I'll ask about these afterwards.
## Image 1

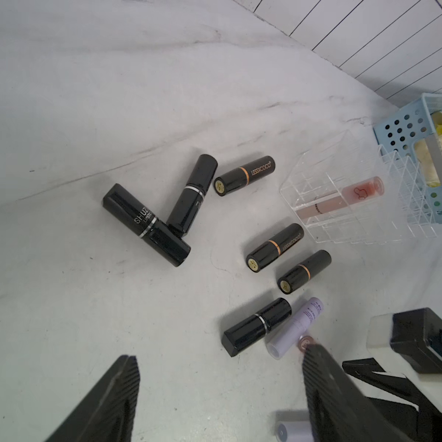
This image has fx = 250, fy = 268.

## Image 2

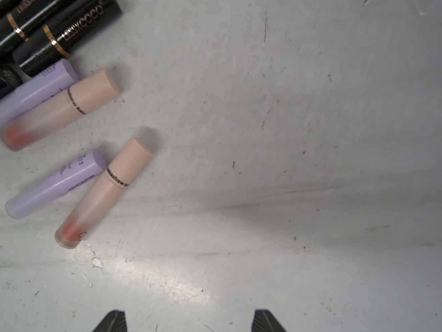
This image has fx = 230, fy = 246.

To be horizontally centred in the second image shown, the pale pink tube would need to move right.
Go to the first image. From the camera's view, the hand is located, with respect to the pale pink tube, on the left.
